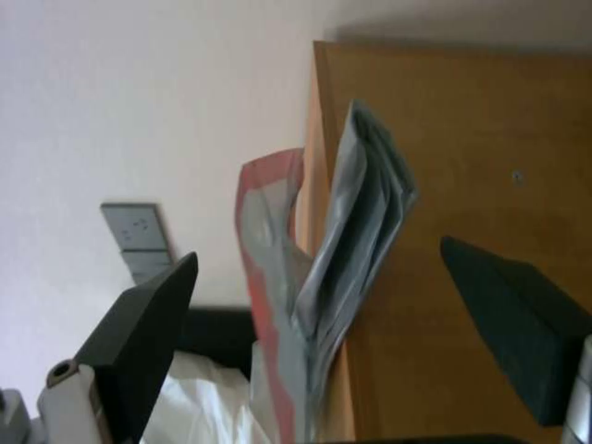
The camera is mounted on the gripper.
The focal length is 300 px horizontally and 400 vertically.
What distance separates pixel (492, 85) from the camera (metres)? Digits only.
0.311
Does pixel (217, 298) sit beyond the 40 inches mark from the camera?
no
